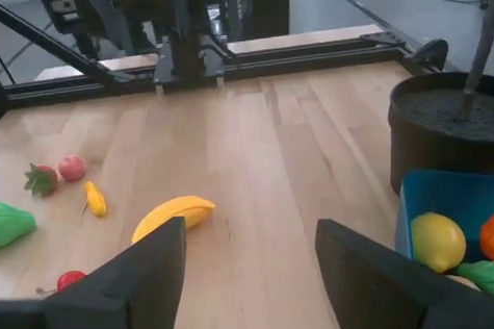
**Is the dark pot located at (465, 124) horizontally offset to the right of the gripper? Yes or no?**
yes

**The tupperware located at (429, 198) is the goal: which vertical direction on screen gets the dark pot located at (465, 124) there?**
down

**Which side of the image should the tupperware located at (429, 198) move toward to become horizontally centred?**
left

**So if the arm pushes the gripper 40 cm forward, do the fingertips end up past the dark pot located at (465, 124) or not? Yes or no?**
yes

